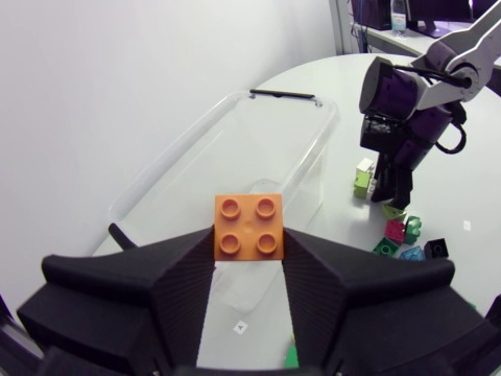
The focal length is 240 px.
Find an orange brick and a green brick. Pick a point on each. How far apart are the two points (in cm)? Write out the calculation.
Orange brick: at (247, 213), depth ≈ 10.6 cm
Green brick: at (386, 249), depth ≈ 28.0 cm
Offset across the image ≈ 21.6 cm
Depth offset = 28.0 − 10.6 = 17.4 cm
Straight-line distance = √(offset across the image² + depth offset²) = √(21.6² + 17.4²) = 27.7 cm
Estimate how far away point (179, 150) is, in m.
0.318
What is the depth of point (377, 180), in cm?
32.5
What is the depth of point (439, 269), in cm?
3.6
